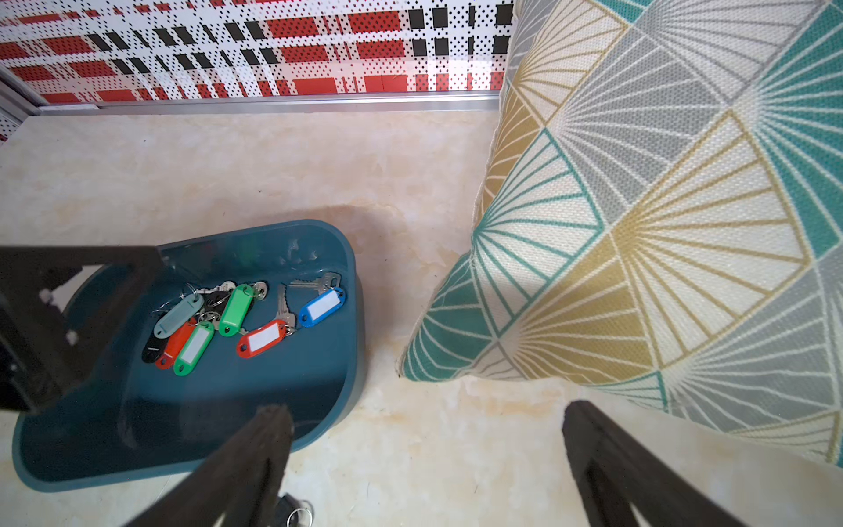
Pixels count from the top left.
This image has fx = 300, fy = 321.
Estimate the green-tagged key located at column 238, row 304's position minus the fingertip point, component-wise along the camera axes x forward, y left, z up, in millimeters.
(197, 185, 9)
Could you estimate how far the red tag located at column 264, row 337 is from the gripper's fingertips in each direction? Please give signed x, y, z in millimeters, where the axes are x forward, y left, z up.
(185, 151, -18)
